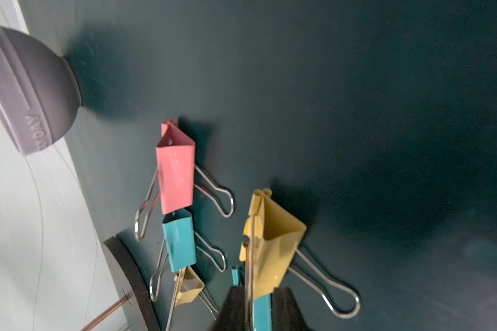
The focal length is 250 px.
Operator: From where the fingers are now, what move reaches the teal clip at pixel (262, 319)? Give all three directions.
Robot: 0.5 centimetres right; 3.8 centimetres down; 1.9 centimetres forward.
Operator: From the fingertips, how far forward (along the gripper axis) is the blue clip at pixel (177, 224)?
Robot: Approximately 7.7 centimetres.
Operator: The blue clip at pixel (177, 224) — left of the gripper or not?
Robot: Yep.
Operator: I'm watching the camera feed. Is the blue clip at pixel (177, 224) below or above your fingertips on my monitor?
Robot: Above.
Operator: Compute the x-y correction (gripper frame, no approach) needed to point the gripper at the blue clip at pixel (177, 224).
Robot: 5.4 centimetres left; 2.8 centimetres down.
